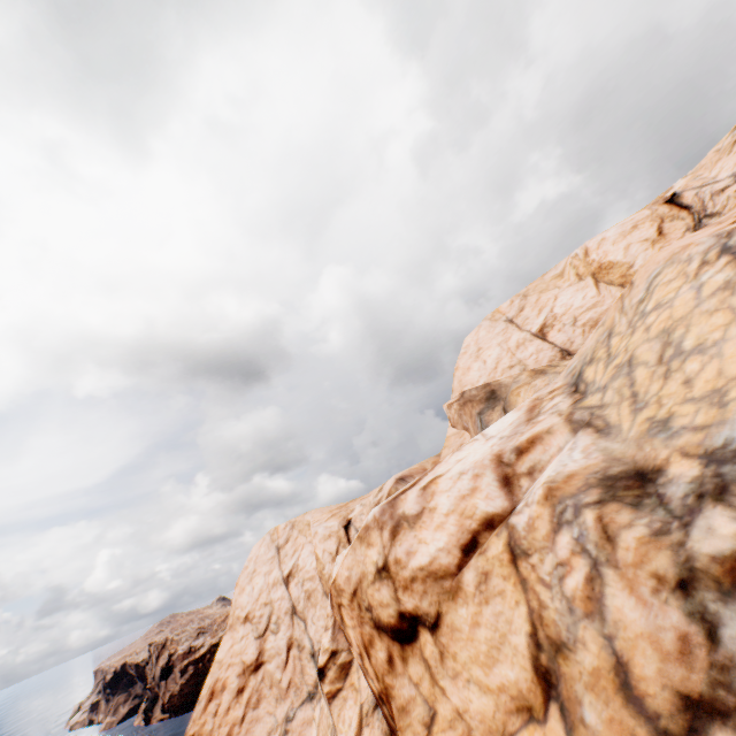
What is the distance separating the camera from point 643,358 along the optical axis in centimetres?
1038

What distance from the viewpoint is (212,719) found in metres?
38.7

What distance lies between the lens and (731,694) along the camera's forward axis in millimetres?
6141

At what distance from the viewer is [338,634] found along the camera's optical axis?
19984 millimetres

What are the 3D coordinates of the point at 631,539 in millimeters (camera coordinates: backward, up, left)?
(-7766, -3628, -5569)

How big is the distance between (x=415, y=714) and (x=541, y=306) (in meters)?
32.8

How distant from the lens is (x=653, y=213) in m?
26.3

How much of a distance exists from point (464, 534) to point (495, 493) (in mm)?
1657

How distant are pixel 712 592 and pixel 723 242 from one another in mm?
8680

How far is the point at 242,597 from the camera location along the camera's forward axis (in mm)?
45594

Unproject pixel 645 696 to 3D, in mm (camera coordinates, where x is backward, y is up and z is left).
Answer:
(-6875, -6134, -5188)

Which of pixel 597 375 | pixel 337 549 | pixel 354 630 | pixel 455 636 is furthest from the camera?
pixel 337 549

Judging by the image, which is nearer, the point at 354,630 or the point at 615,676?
the point at 615,676

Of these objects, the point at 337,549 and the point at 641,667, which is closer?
the point at 641,667

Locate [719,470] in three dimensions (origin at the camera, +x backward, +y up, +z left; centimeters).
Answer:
(-726, -203, -693)

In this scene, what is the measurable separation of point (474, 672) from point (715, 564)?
7.13 metres

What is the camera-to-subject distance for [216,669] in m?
41.7

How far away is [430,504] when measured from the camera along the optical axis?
12984mm

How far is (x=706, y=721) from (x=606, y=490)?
4028 mm

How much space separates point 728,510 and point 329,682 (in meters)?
19.6

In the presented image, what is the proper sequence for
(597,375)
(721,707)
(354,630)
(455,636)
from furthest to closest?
(354,630)
(597,375)
(455,636)
(721,707)

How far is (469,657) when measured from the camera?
34.7 ft

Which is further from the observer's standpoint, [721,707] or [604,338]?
[604,338]
